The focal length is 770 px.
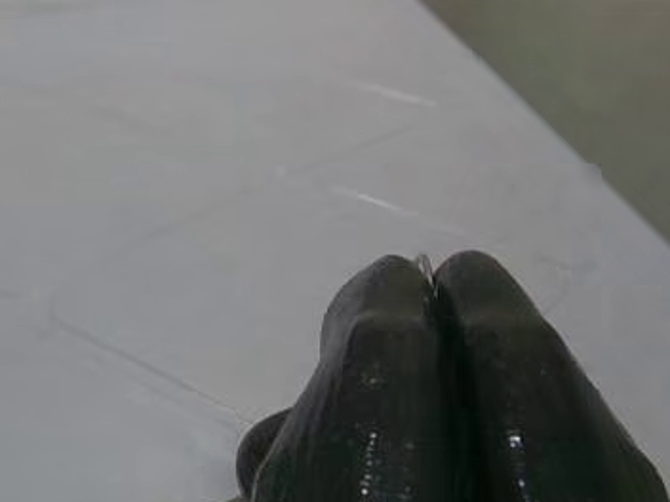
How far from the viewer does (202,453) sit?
6.55 inches

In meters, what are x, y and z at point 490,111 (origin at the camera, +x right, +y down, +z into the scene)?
(0.074, -0.067, 0.367)

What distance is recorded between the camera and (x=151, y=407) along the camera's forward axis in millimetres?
177

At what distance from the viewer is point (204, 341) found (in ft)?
0.654

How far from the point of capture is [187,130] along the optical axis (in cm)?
31.4

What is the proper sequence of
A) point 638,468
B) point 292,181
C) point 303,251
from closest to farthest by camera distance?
point 638,468, point 303,251, point 292,181

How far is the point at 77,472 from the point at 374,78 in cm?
27.1

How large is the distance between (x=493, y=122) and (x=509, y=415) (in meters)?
0.302

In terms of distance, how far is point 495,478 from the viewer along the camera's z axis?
63 millimetres

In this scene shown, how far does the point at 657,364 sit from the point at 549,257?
0.185 ft

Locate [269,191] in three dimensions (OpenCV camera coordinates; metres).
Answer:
(-0.023, -0.021, 0.273)

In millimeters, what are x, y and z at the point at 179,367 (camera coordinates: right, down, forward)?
(-38, 29, 190)

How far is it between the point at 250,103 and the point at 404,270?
0.869 feet

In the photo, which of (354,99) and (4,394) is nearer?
(4,394)

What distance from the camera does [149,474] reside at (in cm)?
15.9

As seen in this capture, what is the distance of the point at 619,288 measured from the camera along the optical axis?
0.246 metres

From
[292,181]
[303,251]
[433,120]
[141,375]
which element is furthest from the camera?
[433,120]

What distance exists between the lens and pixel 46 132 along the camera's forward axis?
1.001 ft

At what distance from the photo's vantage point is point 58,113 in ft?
1.058

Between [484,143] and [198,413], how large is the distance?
0.200m

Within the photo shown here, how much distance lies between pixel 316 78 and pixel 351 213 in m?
0.132

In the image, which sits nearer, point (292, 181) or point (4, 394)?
point (4, 394)

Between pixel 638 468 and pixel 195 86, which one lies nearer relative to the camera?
pixel 638 468
